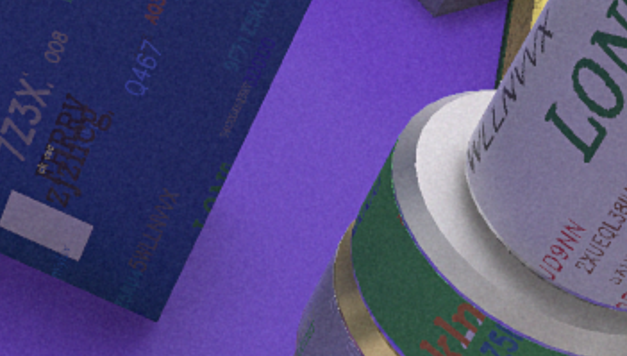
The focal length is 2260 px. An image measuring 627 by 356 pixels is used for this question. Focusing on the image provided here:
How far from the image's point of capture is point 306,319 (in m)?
0.553

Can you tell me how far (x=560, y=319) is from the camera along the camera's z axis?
0.496 m

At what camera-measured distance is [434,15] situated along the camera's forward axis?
0.737 m

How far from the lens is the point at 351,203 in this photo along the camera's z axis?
0.661m

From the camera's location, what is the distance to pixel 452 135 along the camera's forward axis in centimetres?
52.8

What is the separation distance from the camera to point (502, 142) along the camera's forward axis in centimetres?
49.7

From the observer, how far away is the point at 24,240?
0.591 m
